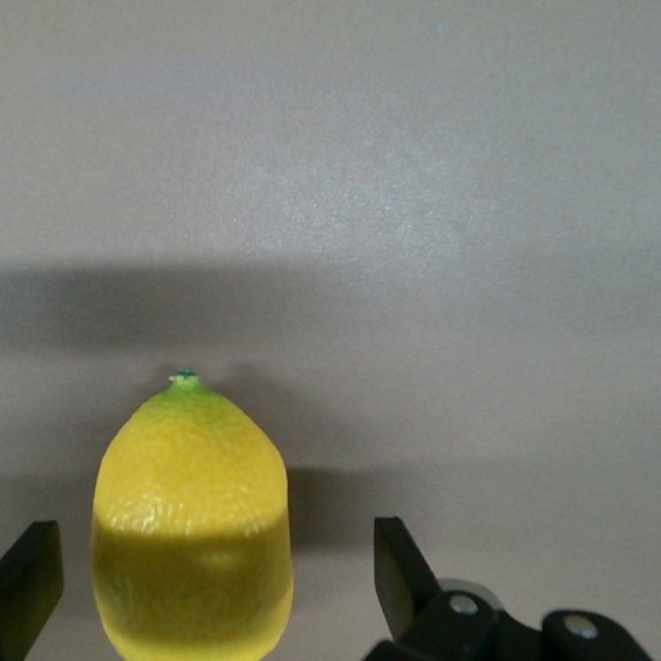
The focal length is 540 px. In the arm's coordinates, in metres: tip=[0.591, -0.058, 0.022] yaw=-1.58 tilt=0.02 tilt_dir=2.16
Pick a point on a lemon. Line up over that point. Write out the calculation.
Lemon: pixel (190, 533)
Where the gripper would land: (218, 526)
Offset right in the picture ≈ -0.005 m
Offset up in the picture ≈ 0.012 m
Picture right, in the arm's axes = (cos(yaw), sin(yaw)) = (cos(-1.58), sin(-1.58)) = (-0.009, -1.000)
Picture up, in the arm's axes = (-sin(yaw), cos(yaw)) = (1.000, -0.009)
Move = offset right × picture right + offset up × picture up = -0.005 × (-0.009, -1.000) + 0.012 × (1.000, -0.009) = (0.012, 0.005) m
Target = tip + move = (0.591, -0.058) + (0.012, 0.005) = (0.603, -0.053) m
Length of the move = √(0.012² + 0.005²) = 0.013 m
Already lined up (within 0.02 m)? 0.013 < 0.02, so yes
